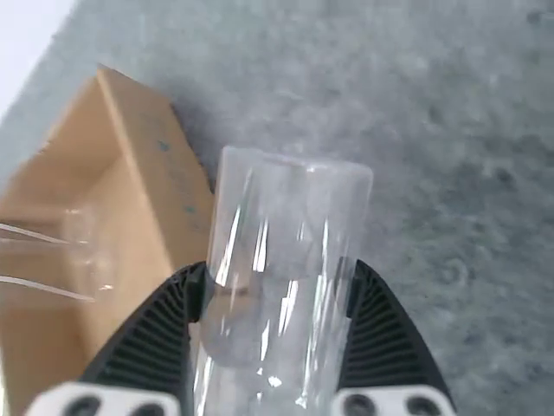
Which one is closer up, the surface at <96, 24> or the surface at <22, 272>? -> The surface at <22, 272>.
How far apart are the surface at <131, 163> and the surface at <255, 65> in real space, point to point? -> 101mm.
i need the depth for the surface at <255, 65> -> 244mm.
